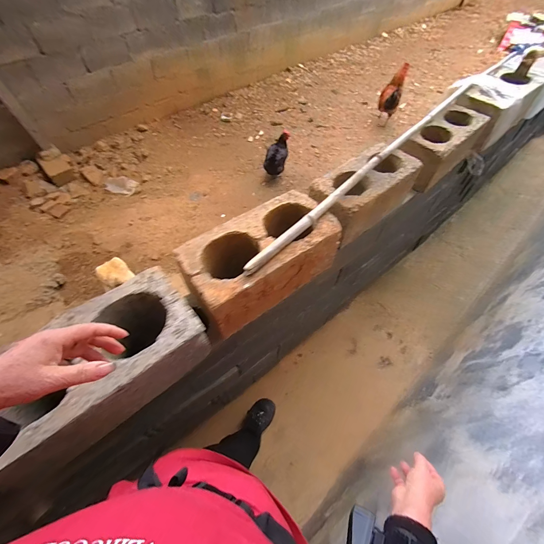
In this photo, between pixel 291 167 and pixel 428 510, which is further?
pixel 291 167

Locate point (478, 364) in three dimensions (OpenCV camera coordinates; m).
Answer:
(0.739, 0.330, 0.957)

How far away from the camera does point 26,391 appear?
0.244 m

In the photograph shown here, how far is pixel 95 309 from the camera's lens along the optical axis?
50.4 cm

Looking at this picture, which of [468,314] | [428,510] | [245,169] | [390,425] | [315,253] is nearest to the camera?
[428,510]

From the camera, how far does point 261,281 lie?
1.848 feet

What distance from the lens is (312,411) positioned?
51.05 inches

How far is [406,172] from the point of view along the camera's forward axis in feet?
2.551

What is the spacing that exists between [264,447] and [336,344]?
607mm

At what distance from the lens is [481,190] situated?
6.822 feet

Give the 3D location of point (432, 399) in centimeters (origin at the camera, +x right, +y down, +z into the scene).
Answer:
(60.9, 48.3, 101.5)

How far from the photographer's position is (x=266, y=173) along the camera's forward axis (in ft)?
8.615

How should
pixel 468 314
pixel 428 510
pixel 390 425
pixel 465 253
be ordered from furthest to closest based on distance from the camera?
1. pixel 465 253
2. pixel 468 314
3. pixel 390 425
4. pixel 428 510

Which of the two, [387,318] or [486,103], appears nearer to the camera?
[486,103]

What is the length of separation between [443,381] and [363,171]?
919mm

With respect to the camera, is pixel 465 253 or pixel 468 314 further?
pixel 465 253

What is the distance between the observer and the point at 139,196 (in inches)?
94.39

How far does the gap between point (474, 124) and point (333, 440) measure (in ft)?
4.478

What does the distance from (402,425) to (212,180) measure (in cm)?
237.1

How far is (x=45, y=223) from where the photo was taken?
221.4 centimetres

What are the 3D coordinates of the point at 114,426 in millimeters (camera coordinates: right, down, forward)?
(-315, 309, 534)

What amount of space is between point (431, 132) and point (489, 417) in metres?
0.886

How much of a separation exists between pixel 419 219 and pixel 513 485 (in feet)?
3.672
